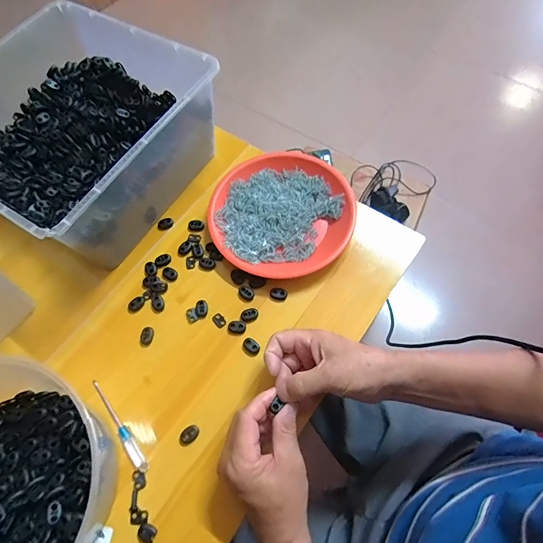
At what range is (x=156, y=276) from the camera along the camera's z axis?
50.0 centimetres

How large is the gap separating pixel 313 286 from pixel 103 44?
476 millimetres

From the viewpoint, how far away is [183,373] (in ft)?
1.50

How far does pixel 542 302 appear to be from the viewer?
102.0 centimetres

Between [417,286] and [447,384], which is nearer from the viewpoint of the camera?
[447,384]

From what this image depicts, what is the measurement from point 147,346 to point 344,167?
0.64 metres

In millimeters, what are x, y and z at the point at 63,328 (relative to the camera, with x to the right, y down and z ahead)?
(-269, 73, 490)

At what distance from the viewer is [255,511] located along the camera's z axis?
1.100ft

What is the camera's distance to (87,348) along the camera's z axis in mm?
472

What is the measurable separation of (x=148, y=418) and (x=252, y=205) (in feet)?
0.98

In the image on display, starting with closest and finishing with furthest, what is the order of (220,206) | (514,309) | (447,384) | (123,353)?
(447,384)
(123,353)
(220,206)
(514,309)

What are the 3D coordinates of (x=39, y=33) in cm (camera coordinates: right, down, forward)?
(-64.1, -65.7, 104.6)

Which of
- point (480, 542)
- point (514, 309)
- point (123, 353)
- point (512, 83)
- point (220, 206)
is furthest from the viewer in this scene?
point (512, 83)

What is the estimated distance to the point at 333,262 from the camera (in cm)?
48.3

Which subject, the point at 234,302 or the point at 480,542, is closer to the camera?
the point at 480,542

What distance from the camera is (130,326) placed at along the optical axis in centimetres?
47.9

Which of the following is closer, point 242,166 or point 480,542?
point 480,542

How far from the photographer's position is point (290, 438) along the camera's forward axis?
361 mm

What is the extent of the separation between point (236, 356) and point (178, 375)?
0.07m

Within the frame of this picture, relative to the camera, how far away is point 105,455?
1.337ft

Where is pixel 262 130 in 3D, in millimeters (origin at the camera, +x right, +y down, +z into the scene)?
(-30, -493, 1319)

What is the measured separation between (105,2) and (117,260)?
184.7 cm

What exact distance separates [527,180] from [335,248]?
59.20 inches
